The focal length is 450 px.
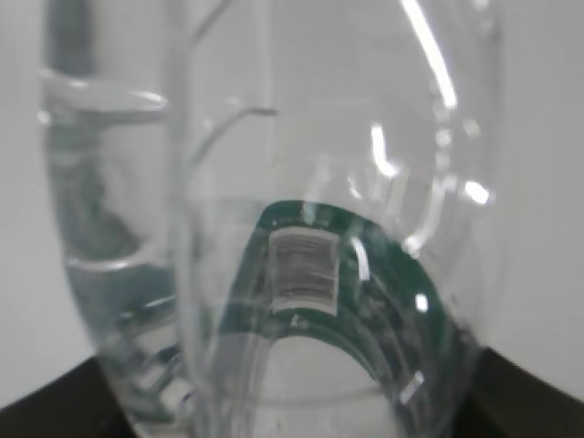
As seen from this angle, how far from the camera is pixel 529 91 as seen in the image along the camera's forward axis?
0.282m

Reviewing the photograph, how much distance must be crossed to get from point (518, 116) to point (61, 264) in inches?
13.33

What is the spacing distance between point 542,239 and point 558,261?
1.6cm

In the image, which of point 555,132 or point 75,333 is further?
point 75,333

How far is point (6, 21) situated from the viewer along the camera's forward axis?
0.891ft

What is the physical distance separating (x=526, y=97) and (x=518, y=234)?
0.284 feet

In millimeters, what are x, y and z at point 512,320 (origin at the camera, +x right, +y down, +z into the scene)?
(137, 74, 284)

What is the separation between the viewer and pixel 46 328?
0.324 meters

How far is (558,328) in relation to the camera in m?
0.269

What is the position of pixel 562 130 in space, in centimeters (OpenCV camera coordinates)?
(16.0, -4.3, 26.8)

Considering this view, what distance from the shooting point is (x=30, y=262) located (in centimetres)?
30.4

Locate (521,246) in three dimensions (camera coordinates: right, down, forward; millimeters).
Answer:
(143, 28, 284)

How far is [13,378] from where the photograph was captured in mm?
290

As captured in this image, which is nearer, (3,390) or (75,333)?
(3,390)

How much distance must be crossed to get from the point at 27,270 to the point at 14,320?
0.033 m

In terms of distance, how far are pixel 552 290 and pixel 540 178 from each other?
0.068m

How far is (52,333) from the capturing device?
0.332m

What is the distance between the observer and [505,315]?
0.287 metres

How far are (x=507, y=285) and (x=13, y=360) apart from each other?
12.59 inches

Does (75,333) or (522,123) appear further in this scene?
(75,333)

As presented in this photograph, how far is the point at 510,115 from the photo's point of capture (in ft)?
0.948
